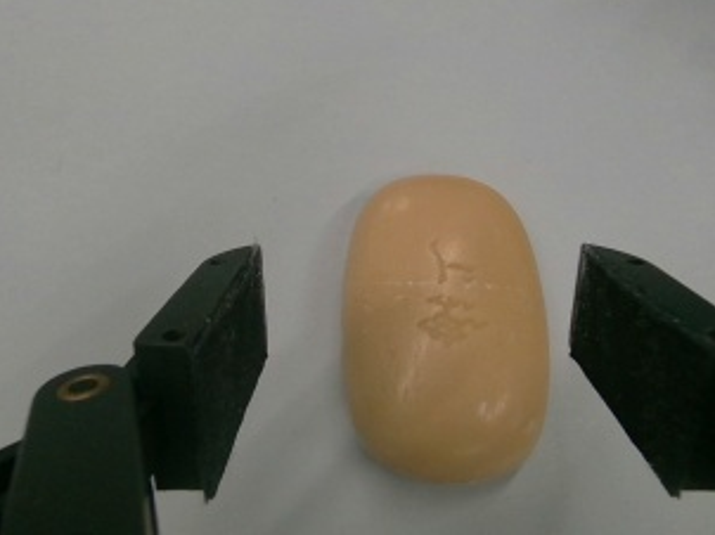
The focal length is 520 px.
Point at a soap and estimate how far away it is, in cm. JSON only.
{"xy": [446, 349], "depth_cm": 13.6}
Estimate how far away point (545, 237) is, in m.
0.18
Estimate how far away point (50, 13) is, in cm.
22.3
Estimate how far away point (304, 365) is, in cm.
15.5
